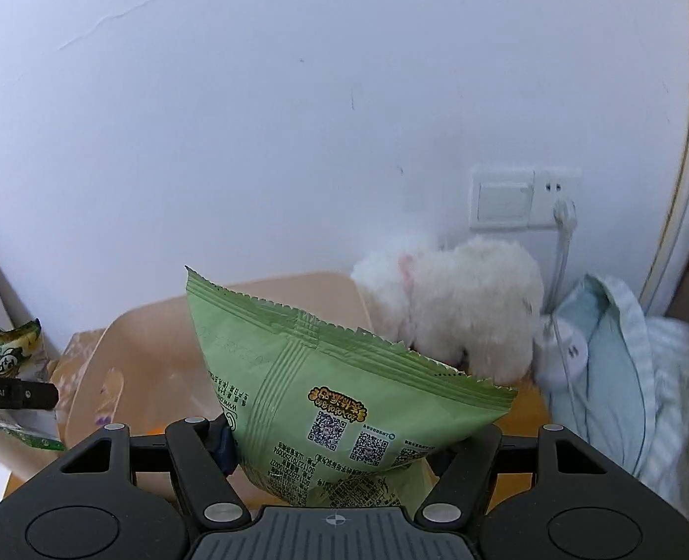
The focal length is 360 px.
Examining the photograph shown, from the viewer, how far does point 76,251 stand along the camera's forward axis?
16.49 inches

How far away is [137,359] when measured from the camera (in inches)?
15.05

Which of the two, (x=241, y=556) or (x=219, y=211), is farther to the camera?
(x=219, y=211)

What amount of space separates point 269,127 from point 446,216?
229 mm

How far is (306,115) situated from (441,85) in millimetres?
149

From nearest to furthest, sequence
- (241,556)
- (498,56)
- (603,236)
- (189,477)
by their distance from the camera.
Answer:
(241,556)
(189,477)
(498,56)
(603,236)

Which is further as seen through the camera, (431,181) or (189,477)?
(431,181)

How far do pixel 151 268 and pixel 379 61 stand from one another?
38.4cm

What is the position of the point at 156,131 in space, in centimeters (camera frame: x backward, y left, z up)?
(-36.0, 21.3, 17.5)

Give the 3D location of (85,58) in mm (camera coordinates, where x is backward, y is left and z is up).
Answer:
(-292, 295, 271)

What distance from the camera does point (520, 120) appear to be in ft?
1.200

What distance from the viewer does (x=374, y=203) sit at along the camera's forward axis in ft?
1.405

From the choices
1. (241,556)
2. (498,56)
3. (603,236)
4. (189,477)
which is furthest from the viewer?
(603,236)

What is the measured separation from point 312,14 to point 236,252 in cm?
30.0

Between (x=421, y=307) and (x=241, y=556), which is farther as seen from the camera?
(x=421, y=307)

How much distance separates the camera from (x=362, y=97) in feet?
1.179

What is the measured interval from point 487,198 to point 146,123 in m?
0.409

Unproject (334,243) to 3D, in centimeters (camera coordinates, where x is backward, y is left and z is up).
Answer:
(-45.8, 1.2, 4.5)

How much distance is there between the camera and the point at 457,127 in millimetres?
375

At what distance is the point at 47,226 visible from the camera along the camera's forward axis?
38.8cm

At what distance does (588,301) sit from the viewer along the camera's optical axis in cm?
45.0

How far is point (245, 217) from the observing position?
0.431 metres

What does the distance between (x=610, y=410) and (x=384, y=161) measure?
1.322ft
